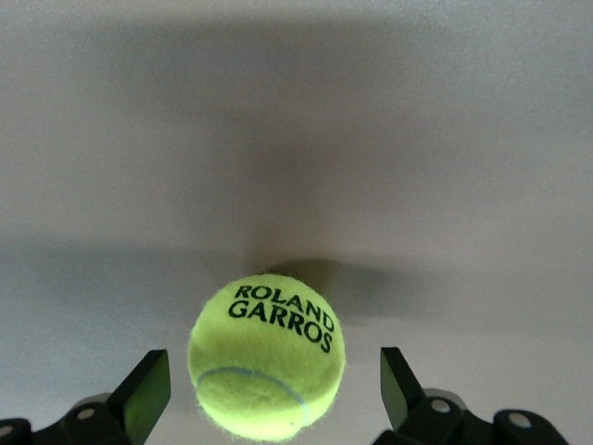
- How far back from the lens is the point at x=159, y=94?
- It's 14.0 centimeters away.
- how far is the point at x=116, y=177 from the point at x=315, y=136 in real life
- roughly 9.1 centimeters
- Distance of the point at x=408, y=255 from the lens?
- Maybe 16.2 centimeters.
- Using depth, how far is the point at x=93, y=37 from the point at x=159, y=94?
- I get 3.0 centimeters.
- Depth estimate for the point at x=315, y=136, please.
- Its depth is about 14.1 centimeters.
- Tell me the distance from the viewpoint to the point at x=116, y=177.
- About 16.0 centimeters.
